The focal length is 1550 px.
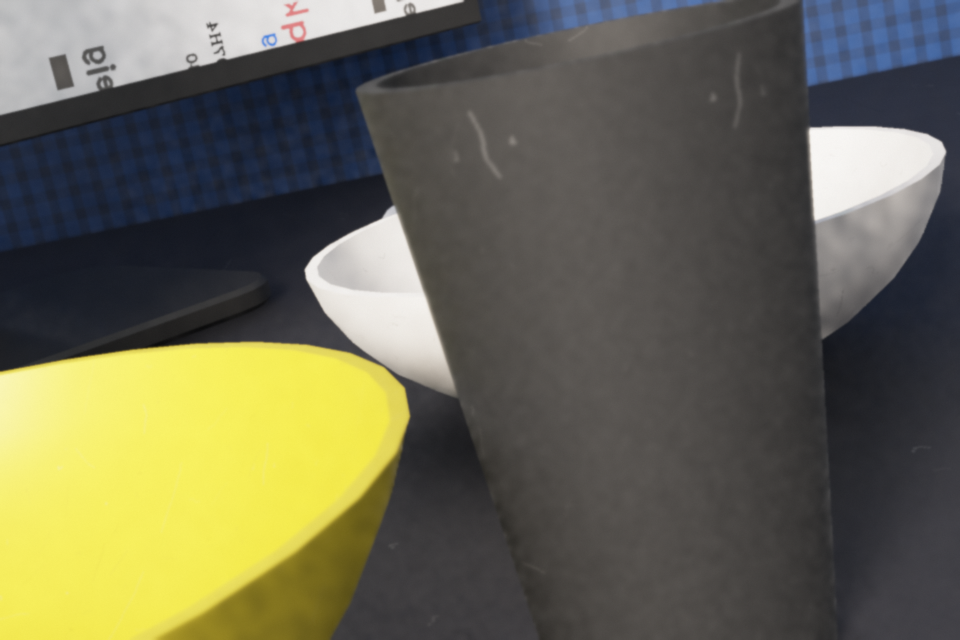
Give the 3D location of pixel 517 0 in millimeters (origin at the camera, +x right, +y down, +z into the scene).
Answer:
(21, -179, 870)

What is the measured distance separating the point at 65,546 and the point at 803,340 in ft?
0.51

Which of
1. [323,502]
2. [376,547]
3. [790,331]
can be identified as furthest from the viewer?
[376,547]

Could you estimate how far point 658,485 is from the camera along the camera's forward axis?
0.710 ft

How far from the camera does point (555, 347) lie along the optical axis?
0.21 m

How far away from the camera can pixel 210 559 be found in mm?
284

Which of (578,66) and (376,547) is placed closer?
(578,66)

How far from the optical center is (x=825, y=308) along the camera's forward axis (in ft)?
1.13

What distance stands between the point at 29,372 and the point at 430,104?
5.71 inches

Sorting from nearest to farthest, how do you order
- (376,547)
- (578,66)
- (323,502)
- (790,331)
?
(578,66) → (790,331) → (323,502) → (376,547)

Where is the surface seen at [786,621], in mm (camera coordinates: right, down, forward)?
(45, 44, 228)

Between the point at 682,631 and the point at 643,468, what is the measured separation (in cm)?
2.7

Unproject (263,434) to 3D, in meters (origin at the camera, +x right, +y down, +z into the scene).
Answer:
(-0.040, 0.021, 0.287)

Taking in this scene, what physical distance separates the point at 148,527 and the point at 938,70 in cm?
63.8

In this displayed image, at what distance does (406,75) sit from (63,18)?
40.9cm

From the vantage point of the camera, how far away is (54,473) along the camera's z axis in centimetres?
31.1

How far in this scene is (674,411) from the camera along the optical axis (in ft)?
0.70

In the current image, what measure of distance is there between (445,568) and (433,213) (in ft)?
0.36

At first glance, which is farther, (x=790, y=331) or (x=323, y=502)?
(x=323, y=502)

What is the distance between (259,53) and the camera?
0.67 meters

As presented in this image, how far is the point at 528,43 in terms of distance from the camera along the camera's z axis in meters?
0.26

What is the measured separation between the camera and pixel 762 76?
207 mm

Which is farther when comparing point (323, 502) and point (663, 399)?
point (323, 502)
